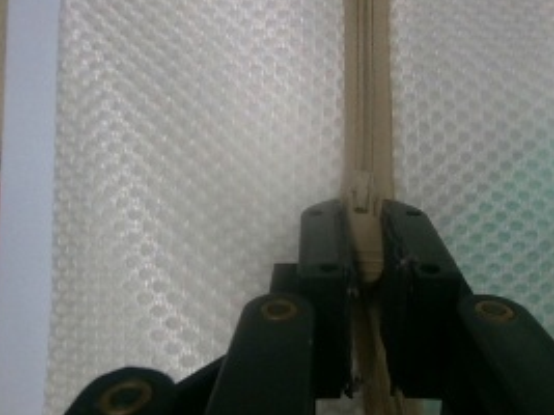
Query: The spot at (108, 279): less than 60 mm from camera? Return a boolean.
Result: false
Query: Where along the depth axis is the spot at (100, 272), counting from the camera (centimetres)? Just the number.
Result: 11.7
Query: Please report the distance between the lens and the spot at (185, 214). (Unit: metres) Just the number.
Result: 0.117
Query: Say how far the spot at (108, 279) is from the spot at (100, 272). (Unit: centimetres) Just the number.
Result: 0.3
